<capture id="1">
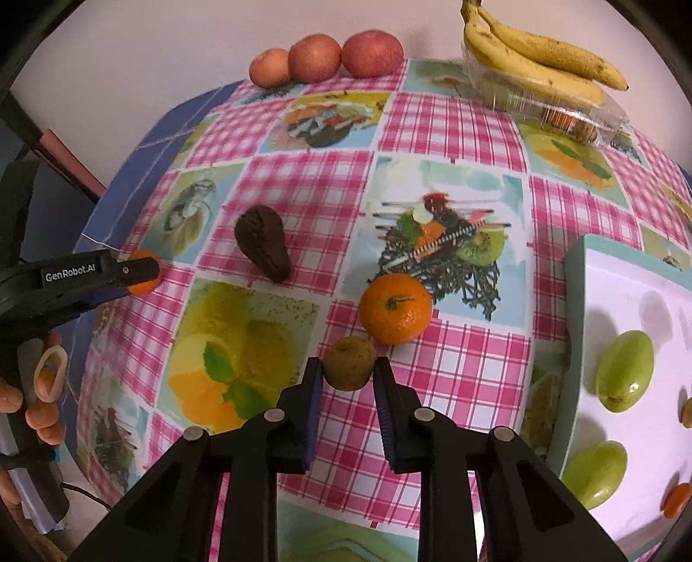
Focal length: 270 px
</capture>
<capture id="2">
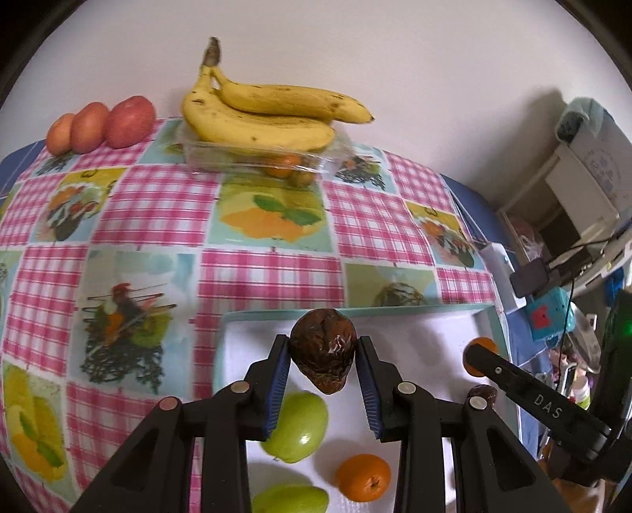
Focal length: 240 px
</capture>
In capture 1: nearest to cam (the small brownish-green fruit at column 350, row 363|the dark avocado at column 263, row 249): small brownish-green fruit
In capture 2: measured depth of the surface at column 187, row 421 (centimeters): 5.9
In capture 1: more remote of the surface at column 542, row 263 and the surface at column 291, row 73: surface at column 291, row 73
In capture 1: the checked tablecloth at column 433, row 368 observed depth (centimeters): 13.4
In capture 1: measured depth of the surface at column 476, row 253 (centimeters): 14.9
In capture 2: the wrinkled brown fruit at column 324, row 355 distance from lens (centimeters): 10.1
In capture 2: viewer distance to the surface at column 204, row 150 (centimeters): 18.6
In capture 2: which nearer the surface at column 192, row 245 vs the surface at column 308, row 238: surface at column 192, row 245
